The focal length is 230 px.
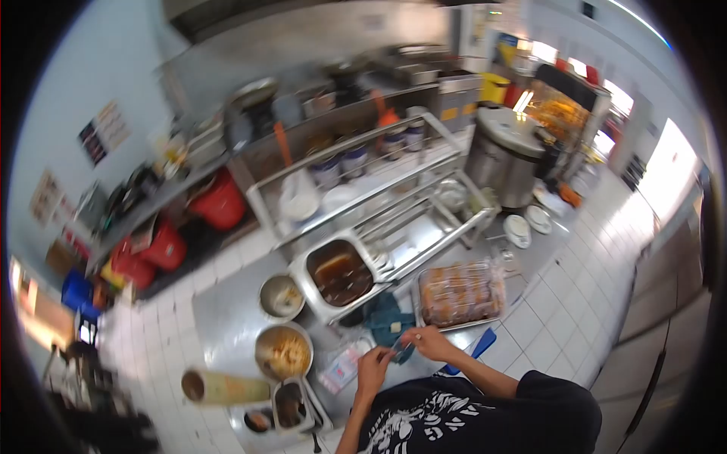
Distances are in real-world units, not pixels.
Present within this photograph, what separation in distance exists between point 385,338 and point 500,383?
14.94 inches

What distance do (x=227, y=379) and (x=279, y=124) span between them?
154.0 cm

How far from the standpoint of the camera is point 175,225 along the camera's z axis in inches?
58.56

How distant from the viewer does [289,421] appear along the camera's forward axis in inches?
16.63

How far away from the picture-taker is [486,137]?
0.778 m

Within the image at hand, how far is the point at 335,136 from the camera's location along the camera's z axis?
1991 millimetres

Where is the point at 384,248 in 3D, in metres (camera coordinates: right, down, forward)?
(0.082, 0.060, 0.860)

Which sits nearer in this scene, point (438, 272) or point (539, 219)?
point (438, 272)

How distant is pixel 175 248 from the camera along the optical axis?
1549 mm

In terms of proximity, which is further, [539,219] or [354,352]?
[539,219]

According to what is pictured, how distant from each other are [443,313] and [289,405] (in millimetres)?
520

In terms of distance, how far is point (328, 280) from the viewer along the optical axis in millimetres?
615

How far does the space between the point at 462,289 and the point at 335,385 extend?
486 millimetres

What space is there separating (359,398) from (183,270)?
2.123 meters

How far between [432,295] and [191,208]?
6.056ft

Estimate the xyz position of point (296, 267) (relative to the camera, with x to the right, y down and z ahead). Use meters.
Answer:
(-0.157, 0.083, 0.537)

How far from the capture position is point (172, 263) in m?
1.588

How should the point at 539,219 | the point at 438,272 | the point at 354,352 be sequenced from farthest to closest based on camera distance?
the point at 539,219, the point at 438,272, the point at 354,352

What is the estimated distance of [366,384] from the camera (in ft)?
1.501

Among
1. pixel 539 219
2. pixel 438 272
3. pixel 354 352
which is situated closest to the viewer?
pixel 354 352

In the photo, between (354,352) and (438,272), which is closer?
(354,352)

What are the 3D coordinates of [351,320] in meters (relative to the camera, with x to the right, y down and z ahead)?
(-0.032, 0.261, 0.661)

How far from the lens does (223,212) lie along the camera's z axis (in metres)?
1.710
